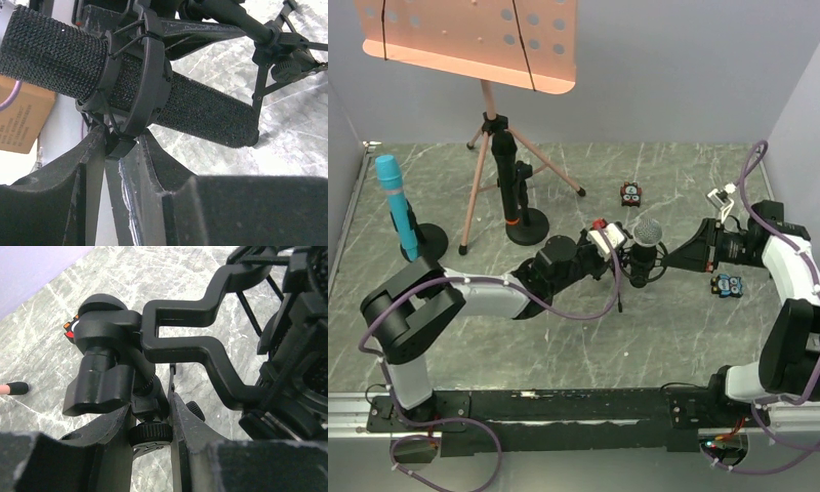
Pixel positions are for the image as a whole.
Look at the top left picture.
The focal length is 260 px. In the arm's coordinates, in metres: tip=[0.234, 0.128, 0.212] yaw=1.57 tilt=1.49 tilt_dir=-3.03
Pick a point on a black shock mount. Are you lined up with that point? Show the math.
Black shock mount: at (148, 89)
Spot straight below the gripper: (298, 185)
Error right in the image ≈ 0.032 m, after correcting for the viewing angle (in raw pixels, the point is left of the landing spot)
Error up in the image ≈ 0.010 m
Image right, in the arm's axes = (cos(yaw), sin(yaw)) = (cos(1.57), sin(1.57)) = (0.001, 1.000)
Image up, in the arm's axes = (-sin(yaw), cos(yaw)) = (-1.000, 0.001)
Move = error right * image right + error up * image up = 0.032 * (0.001, 1.000) + 0.010 * (-1.000, 0.001) = (-0.010, 0.032) m
New position = tip + move = (0.234, 0.128) + (-0.010, 0.032) = (0.224, 0.160) m
Length of the move = sqrt((-0.010)^2 + 0.032^2) = 0.034 m
Lined up (within 0.02 m)? 0.034 >= 0.02, so no
